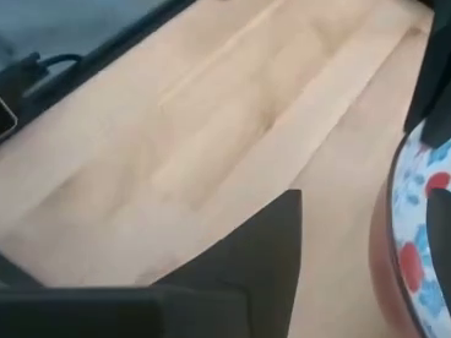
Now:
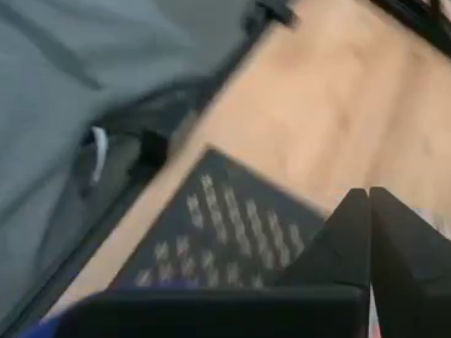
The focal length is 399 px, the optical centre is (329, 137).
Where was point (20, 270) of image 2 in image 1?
out of view
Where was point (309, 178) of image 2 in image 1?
[186, 189]
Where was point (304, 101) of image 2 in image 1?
[215, 86]
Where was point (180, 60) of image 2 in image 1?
hidden
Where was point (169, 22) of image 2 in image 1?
[123, 5]
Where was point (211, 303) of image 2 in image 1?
on the gripper
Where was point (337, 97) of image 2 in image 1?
[268, 82]
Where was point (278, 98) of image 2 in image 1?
[175, 83]
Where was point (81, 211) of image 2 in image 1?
out of view
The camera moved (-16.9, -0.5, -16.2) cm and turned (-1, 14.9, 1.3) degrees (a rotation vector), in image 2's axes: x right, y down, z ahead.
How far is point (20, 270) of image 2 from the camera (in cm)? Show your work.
Same point in image 1: out of view, so can't triangulate
Depth by eye ≈ 40.7 cm
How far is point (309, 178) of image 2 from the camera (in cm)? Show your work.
Same point in image 1: (186, 189)
Lens distortion: small
Without the rotation = (186, 189) rotated by (1, -14.9, -1.3) degrees = (56, 194)
Shift in x = 56 − 309 = -253 px
Pixels from centre = 56 − 329 = -273 px
Depth = (focal length × move right − pixels from centre × move ahead) / shift = (399 × (-16.9) − (-273) × (-16.2)) / (-253) = (-6743.1 − 4422.6) / (-253) = -11165.7 / (-253) = 44.1 cm
